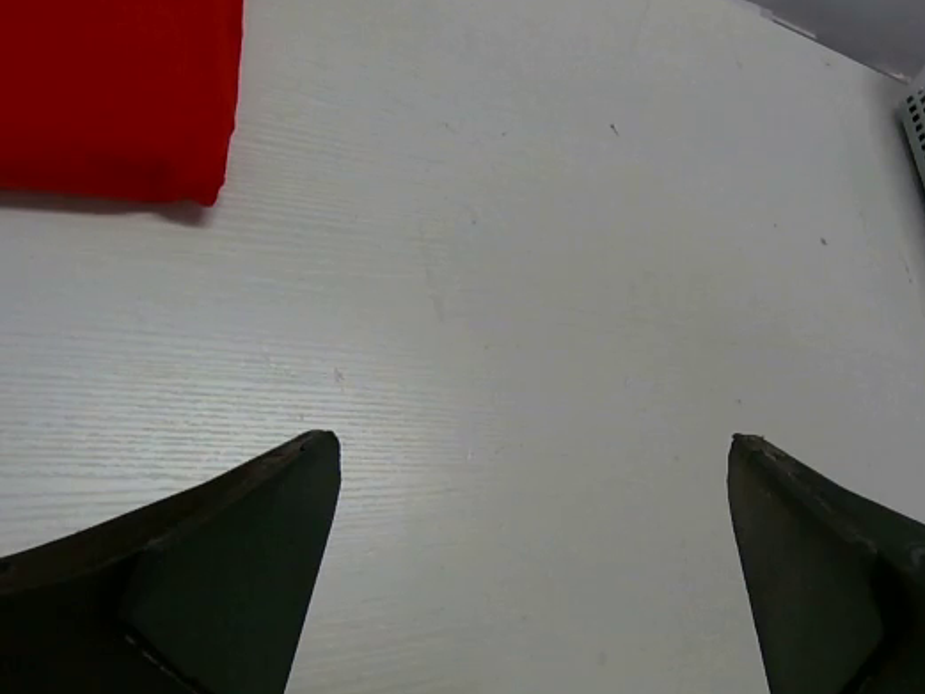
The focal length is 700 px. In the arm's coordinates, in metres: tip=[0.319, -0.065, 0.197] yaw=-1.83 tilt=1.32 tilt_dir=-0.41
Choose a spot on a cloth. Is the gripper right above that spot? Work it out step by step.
Cloth: pixel (119, 27)
Going straight down, the gripper lands at: (315, 551)
Offset right in the picture ≈ -0.118 m
Offset up in the picture ≈ 0.204 m
Picture right, in the arm's axes = (cos(yaw), sin(yaw)) = (cos(-1.83), sin(-1.83)) = (-0.256, -0.967)
Picture up, in the arm's axes = (-sin(yaw), cos(yaw)) = (0.967, -0.256)
Move = offset right × picture right + offset up × picture up = -0.118 × (-0.256, -0.967) + 0.204 × (0.967, -0.256) = (0.227, 0.062) m
Target = tip + move = (0.319, -0.065) + (0.227, 0.062) = (0.546, -0.003) m
Length of the move = √(0.227² + 0.062²) = 0.235 m
Lined up (within 0.02 m)? 0.235 ≥ 0.02, so no
